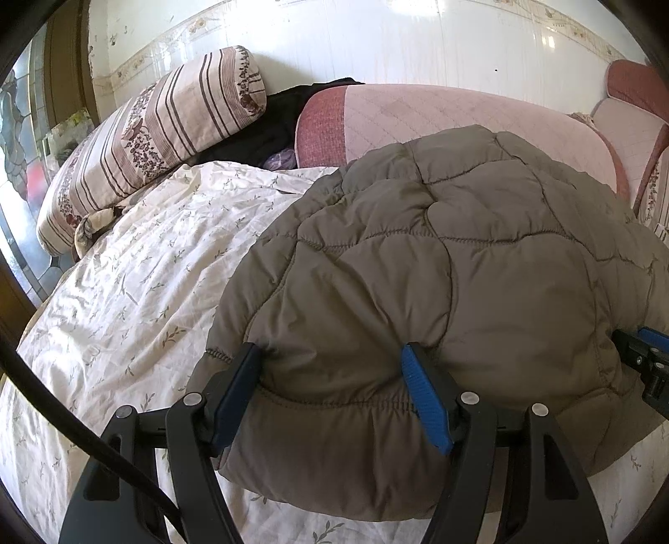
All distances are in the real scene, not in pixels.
Next, the distance between pixel (346,156) and pixel (414,453). No need to be exact. 420 mm
How far is pixel (414,453) from where the picture was taken? No need to be exact. 78 mm
Tell me which of pixel (289,492) and pixel (135,191) is more distant from the lens. pixel (135,191)
Compute the norm of the vector from pixel (167,199) to pixel (411,326). No need to be exact. 512 mm
Not the pixel distance, the real one: how far is pixel (135,191) from pixel (259,104)? No need to be exact. 330 mm
